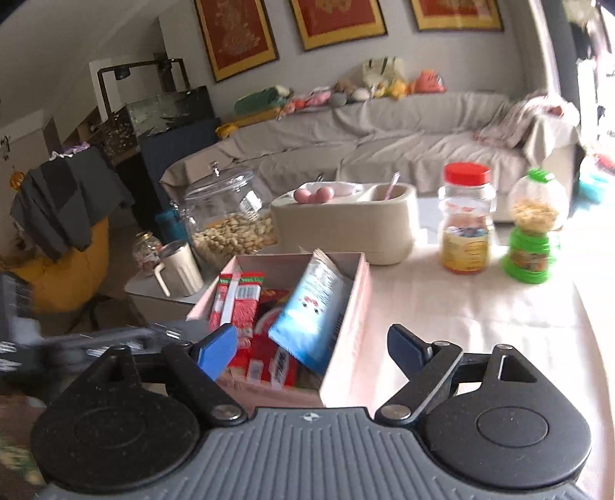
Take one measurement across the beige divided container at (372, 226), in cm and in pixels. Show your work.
Real size ≈ 23.0 cm
Edges: (276, 227), (418, 223)
Size in the image = √((418 - 276)² + (227 - 223)²) = 142 px
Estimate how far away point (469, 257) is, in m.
0.356
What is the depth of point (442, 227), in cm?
38.0
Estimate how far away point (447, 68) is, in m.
1.537
